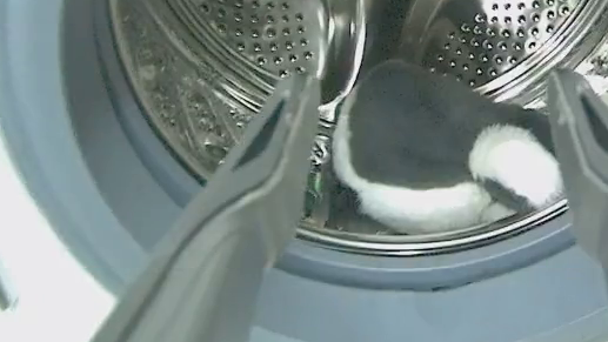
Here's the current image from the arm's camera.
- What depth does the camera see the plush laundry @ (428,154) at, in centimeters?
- 43.6 centimeters
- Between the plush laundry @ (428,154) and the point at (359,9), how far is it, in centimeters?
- 18.5 centimeters
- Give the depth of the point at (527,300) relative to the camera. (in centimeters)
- 31.4 centimeters
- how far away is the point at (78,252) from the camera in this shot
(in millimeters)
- 274 millimeters
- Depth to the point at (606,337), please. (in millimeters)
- 295 millimeters
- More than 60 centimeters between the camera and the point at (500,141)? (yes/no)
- no
